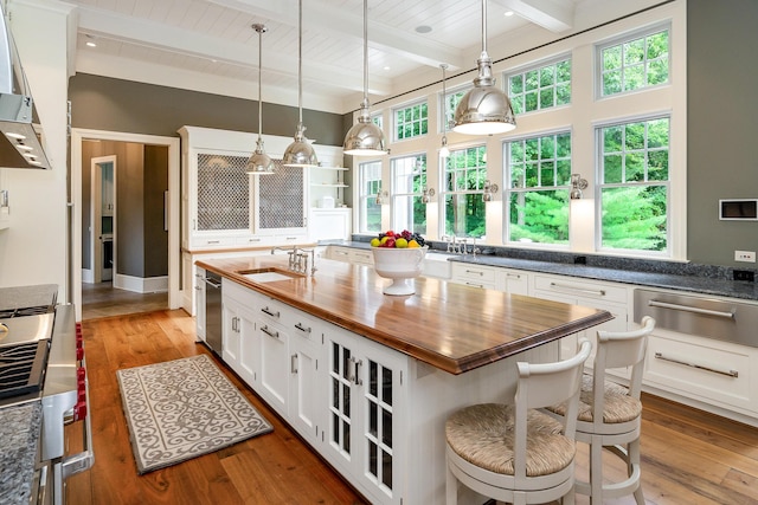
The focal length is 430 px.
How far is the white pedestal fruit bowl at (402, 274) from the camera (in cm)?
242.6
